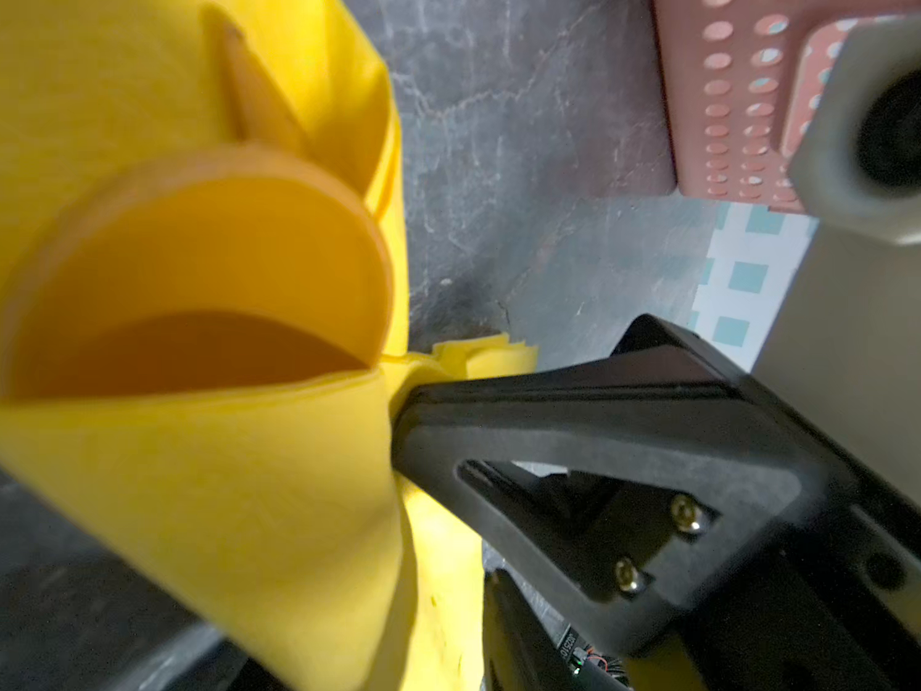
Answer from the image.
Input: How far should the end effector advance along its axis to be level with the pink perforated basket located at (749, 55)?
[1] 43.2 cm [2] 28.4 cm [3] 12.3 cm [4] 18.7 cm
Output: [3] 12.3 cm
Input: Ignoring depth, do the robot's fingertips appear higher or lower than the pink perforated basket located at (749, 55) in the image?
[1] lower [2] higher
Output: [1] lower
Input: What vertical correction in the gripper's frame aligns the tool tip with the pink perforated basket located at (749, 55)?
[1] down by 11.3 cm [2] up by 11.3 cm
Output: [2] up by 11.3 cm
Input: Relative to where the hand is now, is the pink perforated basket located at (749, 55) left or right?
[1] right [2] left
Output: [1] right
